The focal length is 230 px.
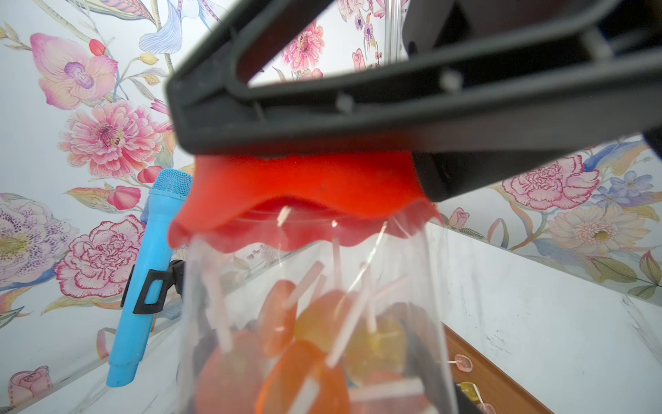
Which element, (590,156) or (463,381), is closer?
(463,381)

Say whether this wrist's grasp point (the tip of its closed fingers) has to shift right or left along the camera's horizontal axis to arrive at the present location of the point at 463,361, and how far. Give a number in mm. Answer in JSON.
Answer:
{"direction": "right", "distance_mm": 205}

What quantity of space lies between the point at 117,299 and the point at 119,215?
0.499 ft

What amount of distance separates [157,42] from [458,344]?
669 mm

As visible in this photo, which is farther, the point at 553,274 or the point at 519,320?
the point at 553,274

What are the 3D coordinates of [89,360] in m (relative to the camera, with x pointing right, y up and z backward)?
(-0.433, -0.270, -0.419)

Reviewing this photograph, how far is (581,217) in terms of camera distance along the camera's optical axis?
19.93 inches

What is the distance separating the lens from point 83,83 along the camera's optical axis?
33.7 cm

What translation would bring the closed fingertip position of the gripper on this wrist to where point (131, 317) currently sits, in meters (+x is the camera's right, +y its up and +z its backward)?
(-0.221, -0.072, -0.165)

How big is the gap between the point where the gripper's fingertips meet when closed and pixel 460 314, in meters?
0.436

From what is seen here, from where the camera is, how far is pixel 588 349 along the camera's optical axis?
0.357m

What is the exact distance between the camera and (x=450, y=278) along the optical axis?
0.504 m

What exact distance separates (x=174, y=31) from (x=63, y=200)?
0.305 m

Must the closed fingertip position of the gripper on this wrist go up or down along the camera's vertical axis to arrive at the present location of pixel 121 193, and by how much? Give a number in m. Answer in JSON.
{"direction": "up", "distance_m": 0.064}

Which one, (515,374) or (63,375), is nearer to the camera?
(515,374)

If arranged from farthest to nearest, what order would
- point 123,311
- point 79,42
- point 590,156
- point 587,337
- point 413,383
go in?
point 590,156 > point 587,337 > point 79,42 > point 123,311 > point 413,383

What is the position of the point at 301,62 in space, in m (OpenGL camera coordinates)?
(-0.063, 0.309, -0.550)

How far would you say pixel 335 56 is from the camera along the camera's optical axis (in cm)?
60.7

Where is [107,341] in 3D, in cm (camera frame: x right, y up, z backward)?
(-41.0, -24.2, -43.0)

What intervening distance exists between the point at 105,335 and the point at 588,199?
0.994 m

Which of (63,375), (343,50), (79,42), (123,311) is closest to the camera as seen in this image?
(123,311)

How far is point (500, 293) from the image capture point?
0.462m

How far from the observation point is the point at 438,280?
502mm

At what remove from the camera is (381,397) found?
0.061m

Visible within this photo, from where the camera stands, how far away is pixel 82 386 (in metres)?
0.374

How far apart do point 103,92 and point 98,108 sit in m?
0.024

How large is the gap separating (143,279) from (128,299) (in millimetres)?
25
